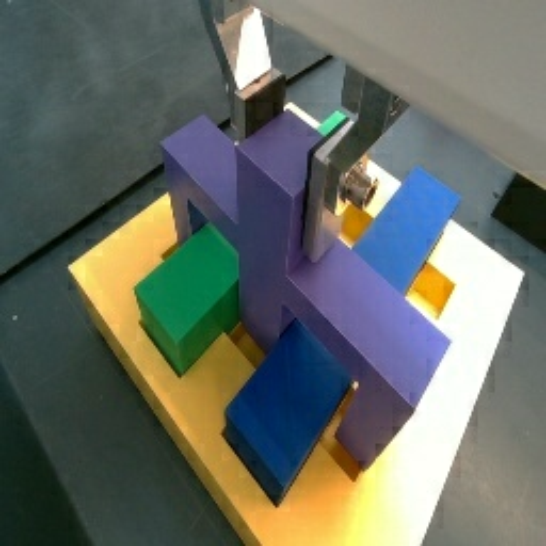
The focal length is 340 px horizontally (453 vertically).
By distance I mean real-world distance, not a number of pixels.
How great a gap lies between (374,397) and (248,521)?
7.6cm

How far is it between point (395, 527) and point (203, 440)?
0.328 feet

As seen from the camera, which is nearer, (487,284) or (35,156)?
(487,284)

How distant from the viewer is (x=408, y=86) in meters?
0.063

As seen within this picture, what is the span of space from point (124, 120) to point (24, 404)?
204 mm

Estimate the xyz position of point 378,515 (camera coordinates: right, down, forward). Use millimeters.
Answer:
(55, 88, 162)

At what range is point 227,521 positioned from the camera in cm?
20.1

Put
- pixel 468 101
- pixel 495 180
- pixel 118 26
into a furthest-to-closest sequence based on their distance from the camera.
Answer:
pixel 495 180
pixel 118 26
pixel 468 101

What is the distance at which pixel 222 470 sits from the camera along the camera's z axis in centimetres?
16.7

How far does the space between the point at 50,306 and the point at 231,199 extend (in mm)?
189

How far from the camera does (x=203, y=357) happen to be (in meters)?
0.195

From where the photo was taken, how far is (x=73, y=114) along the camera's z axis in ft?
0.965

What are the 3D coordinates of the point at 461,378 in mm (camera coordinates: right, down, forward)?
(119, 47, 201)

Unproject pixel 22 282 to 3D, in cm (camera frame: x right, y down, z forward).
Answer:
(-20.1, 0.4, 27.3)

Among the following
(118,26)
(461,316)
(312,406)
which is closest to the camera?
(312,406)

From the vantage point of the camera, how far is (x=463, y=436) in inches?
9.43

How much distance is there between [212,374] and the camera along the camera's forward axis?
0.627ft

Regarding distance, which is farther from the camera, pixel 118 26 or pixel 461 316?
pixel 118 26

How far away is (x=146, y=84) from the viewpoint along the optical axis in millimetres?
331

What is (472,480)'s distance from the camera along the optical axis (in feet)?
0.738

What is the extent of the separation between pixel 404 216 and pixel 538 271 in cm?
20.1

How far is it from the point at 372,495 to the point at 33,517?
17.3 cm

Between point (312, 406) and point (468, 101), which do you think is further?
point (312, 406)
